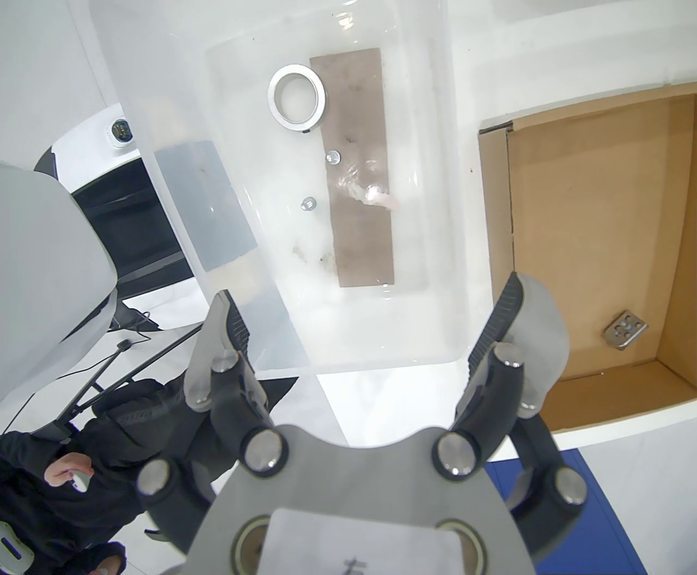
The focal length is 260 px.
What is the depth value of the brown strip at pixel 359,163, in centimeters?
I'd estimate 24.5 cm.
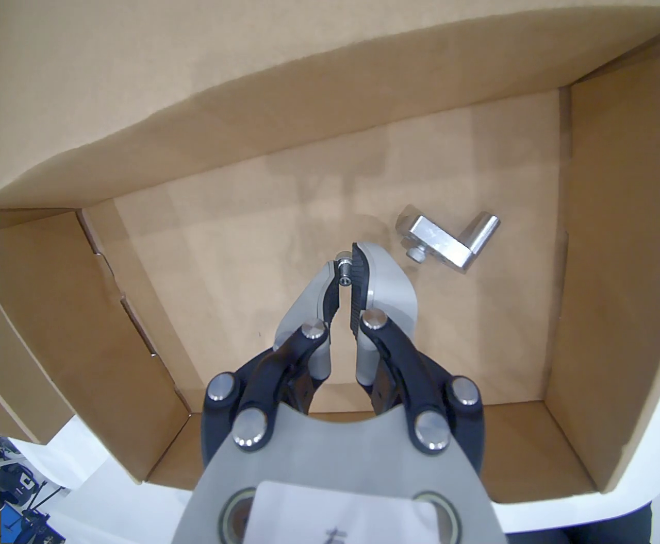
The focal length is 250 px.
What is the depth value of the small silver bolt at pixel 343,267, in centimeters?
I'd estimate 12.5 cm.
